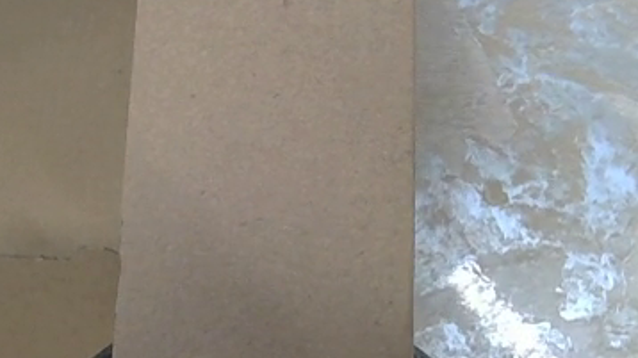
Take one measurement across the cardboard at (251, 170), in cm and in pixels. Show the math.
True size ~ 4.8 cm
Endpoints: (126, 169), (411, 173)
Size in the image = sqrt((411 - 126)**2 + (173 - 169)**2) = 285 px
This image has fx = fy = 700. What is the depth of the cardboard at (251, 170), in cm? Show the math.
Depth = focal length * true size / size in the image = 700 * 4.8 / 285 = 11.8 cm
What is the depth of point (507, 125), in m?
0.207
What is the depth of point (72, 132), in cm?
23.0
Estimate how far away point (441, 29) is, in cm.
21.4
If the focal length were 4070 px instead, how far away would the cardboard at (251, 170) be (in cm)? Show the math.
Depth = focal length * true size / size in the image = 4070 * 4.8 / 285 = 68.5 cm
